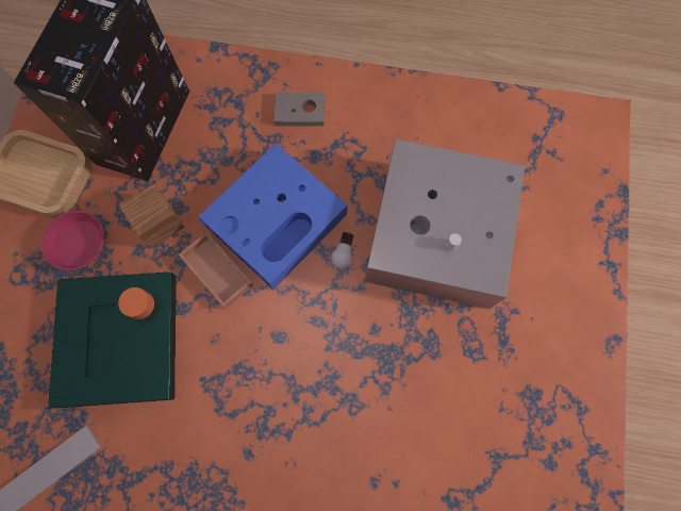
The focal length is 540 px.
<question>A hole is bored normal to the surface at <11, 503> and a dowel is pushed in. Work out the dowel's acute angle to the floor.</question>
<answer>90°</answer>
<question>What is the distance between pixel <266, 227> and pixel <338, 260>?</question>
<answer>3.4 inches</answer>
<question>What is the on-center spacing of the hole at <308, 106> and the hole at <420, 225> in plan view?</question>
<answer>8.2 inches</answer>
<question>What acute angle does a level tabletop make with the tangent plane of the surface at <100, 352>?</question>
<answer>0°</answer>
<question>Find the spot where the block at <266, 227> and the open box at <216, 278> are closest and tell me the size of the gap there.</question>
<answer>0.2 inches</answer>
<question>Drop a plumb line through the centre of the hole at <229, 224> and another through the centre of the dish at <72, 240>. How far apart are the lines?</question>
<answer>7.0 inches</answer>
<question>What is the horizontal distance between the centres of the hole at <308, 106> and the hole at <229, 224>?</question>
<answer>7.0 inches</answer>
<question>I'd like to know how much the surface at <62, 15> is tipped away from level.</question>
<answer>0°</answer>
